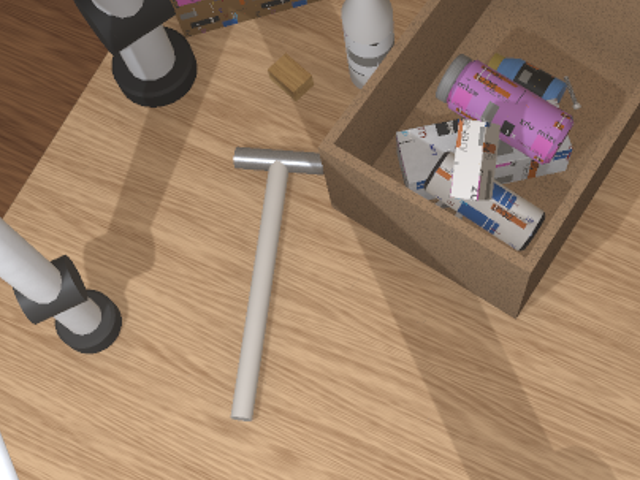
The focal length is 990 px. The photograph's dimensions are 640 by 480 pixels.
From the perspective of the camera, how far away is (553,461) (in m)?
1.074

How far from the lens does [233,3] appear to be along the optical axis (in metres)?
1.267

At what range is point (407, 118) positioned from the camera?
4.045 feet

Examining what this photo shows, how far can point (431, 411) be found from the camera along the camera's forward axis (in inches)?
43.58

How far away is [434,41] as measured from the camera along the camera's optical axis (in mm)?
1161

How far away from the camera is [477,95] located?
1088mm

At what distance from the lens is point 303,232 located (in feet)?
3.928

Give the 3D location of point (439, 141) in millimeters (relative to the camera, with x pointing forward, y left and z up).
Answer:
(1147, -140, 115)

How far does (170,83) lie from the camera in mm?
1247

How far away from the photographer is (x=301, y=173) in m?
1.216

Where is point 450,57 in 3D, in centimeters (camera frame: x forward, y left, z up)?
(125.7, -16.8, 23.5)
